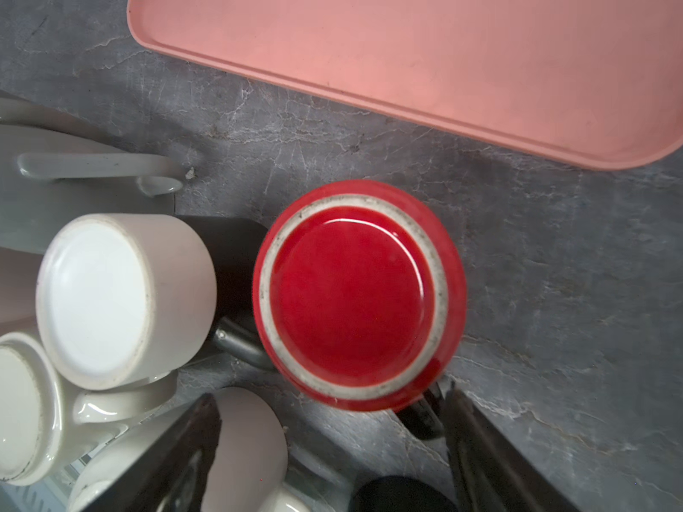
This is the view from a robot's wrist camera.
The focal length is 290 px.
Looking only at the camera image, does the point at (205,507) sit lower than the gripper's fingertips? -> yes
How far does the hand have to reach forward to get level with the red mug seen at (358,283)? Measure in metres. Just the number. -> 0.023
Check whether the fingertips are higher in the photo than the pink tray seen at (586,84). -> no
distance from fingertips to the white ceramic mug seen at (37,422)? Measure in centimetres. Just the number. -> 17.2
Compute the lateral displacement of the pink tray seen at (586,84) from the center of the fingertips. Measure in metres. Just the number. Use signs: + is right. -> +0.141
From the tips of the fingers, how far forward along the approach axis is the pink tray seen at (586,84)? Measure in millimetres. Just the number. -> 112
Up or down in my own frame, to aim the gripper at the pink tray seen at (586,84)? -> up
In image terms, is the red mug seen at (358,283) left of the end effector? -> no
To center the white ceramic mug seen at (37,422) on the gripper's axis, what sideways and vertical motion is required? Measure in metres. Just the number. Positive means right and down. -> (-0.156, +0.062)
